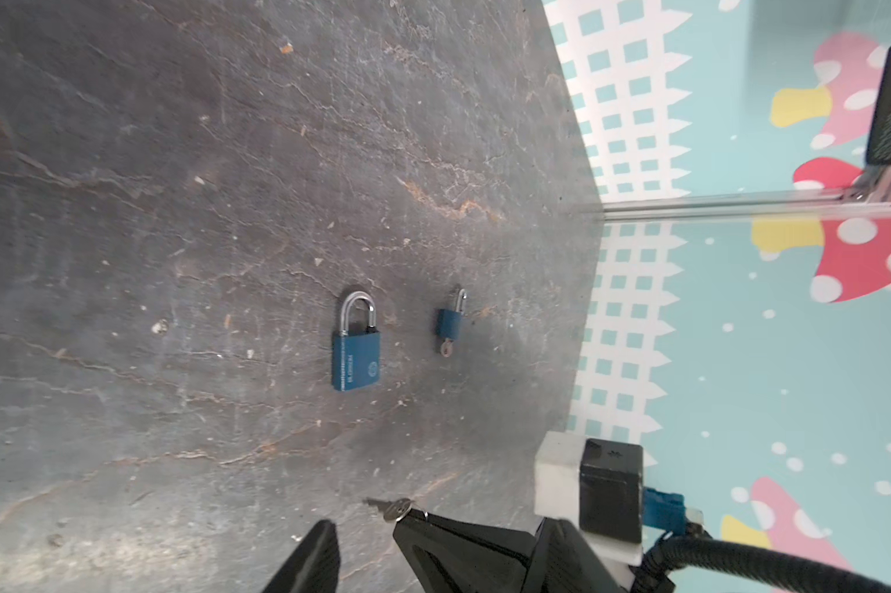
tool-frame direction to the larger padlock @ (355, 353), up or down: down
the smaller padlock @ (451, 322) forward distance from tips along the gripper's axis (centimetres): 26.8
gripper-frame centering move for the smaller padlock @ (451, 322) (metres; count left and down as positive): [-0.015, 0.078]
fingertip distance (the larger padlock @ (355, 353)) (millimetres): 183
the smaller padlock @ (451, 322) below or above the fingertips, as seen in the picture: above
